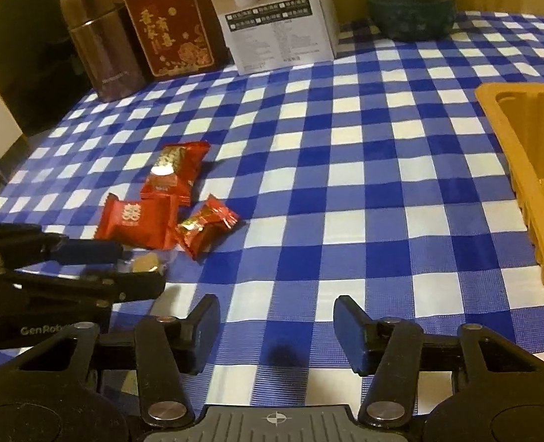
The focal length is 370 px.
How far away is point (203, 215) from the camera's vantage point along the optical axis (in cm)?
26.7

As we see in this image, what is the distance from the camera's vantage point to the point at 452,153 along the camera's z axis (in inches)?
10.45

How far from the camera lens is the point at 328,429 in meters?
0.054

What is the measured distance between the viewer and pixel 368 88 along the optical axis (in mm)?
366

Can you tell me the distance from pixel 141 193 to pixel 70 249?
0.097 meters

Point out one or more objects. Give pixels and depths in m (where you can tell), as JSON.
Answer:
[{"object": "candy", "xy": [147, 263]}, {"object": "orange tray", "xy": [520, 168], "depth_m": 0.150}]

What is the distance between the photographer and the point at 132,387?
0.188 metres

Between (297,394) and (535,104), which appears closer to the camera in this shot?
(297,394)

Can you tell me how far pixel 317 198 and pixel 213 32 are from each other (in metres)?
0.362

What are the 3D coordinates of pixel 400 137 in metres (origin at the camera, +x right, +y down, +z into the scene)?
(0.108, -0.070, 0.295)

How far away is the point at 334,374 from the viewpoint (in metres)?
0.174

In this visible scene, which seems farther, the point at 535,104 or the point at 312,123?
the point at 312,123

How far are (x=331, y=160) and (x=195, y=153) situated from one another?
4.70 inches

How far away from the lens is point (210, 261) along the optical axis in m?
0.253

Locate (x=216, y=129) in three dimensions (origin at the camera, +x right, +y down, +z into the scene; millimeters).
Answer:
(-59, -97, 385)

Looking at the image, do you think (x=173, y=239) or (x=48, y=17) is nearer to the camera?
(x=173, y=239)

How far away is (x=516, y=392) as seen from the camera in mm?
55

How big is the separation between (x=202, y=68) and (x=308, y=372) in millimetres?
463
